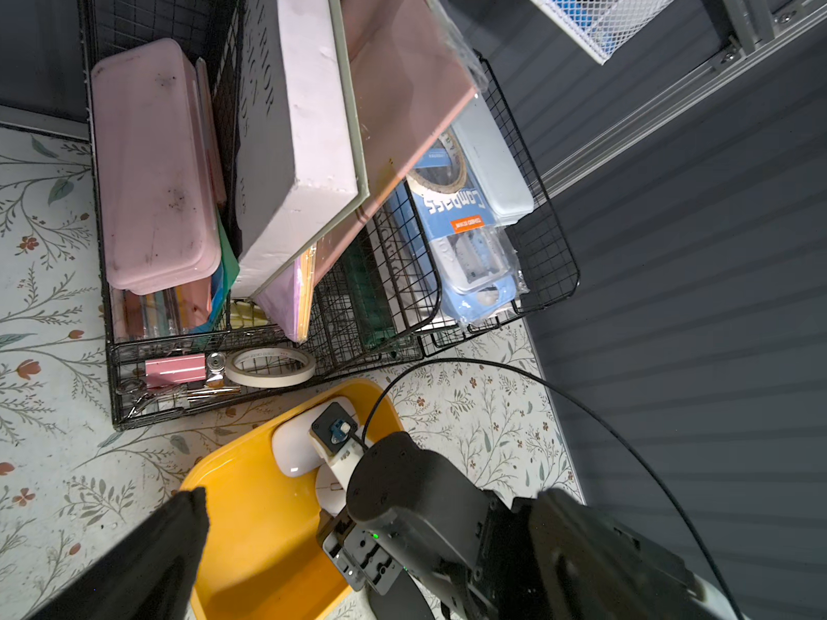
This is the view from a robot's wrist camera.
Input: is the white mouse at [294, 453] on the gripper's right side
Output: no
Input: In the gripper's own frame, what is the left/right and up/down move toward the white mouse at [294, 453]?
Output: Move 0.072 m left and 0.202 m down.
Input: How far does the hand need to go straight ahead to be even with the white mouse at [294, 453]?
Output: About 0.199 m, forward only.
